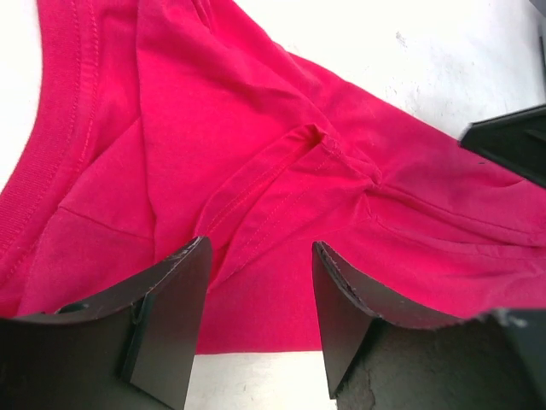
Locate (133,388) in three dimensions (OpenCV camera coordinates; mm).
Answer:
(-30, 39, 73)

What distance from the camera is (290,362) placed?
0.227 metres

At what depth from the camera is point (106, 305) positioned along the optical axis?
76mm

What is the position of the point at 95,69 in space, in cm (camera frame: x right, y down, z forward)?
(-10.0, -7.9, 18.9)

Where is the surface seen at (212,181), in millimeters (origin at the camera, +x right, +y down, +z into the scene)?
(-36, -17, 209)

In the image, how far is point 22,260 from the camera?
15.5 cm

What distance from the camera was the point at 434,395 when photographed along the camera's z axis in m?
0.045

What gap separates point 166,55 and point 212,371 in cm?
19.2

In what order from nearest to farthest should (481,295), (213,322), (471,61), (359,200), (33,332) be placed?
1. (33,332)
2. (213,322)
3. (359,200)
4. (481,295)
5. (471,61)

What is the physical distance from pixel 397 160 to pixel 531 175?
120 mm

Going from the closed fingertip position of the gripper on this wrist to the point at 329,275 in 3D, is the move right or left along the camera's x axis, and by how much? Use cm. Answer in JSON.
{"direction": "right", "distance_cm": 2.3}

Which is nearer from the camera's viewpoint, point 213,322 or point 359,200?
point 213,322

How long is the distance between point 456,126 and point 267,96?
260mm

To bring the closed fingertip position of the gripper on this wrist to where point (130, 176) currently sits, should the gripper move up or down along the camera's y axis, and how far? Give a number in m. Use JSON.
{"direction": "up", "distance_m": 0.035}

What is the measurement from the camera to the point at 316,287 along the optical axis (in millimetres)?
133

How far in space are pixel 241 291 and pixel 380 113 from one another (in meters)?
0.207

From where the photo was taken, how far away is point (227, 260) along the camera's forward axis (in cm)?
20.2

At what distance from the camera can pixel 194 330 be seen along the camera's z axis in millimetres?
125

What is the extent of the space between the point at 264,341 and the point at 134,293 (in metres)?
0.150

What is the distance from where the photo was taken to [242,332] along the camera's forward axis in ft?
0.686

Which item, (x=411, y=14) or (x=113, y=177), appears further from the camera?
(x=411, y=14)

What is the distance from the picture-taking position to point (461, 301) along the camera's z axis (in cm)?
30.6

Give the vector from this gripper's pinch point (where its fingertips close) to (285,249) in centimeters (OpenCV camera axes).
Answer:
(1.5, 1.1, 8.2)

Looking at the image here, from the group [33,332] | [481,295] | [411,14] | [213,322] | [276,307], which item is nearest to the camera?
[33,332]

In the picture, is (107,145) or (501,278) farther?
(501,278)

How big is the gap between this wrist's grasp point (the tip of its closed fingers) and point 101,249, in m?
0.081

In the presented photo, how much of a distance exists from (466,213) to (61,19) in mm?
360
